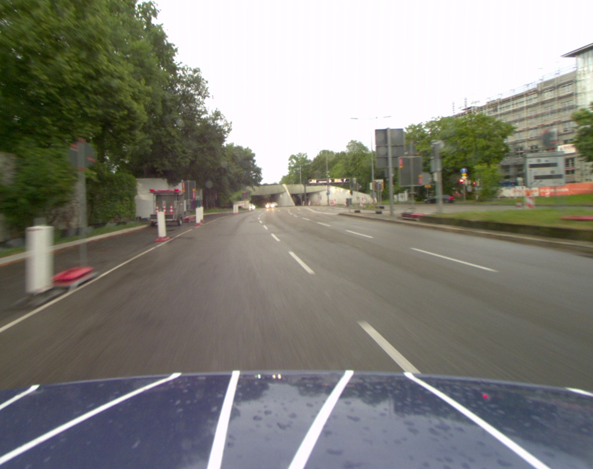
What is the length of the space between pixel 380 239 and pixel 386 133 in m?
11.9

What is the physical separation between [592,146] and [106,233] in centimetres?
4578

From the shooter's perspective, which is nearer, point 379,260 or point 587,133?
point 379,260

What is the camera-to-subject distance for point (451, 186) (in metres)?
60.1

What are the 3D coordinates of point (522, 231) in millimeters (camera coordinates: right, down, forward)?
(7117, -189, 12473)

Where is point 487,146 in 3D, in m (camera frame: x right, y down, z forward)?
(27.00, -13.08, 54.04)

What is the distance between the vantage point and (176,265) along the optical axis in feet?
28.8

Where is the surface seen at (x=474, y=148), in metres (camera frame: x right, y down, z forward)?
(25.60, -13.12, 54.61)

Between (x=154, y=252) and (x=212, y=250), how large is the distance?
2.07 meters

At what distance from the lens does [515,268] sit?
903 centimetres

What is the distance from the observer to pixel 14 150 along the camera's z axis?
12897 millimetres

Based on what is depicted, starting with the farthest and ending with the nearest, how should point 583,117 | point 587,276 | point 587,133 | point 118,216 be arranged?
point 587,133 > point 583,117 > point 118,216 > point 587,276

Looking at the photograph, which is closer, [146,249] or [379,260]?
[379,260]

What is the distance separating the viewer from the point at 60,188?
10.5 metres

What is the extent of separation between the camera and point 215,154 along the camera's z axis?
3597 cm

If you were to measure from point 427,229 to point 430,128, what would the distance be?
54.7 m

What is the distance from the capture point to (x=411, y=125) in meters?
63.6

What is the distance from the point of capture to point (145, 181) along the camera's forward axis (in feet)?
102

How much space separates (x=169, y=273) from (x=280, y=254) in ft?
13.5

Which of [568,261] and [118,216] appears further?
[118,216]

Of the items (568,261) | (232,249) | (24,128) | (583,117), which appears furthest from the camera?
(583,117)

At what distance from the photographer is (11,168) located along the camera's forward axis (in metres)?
11.1

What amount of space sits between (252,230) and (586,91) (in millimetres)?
65629
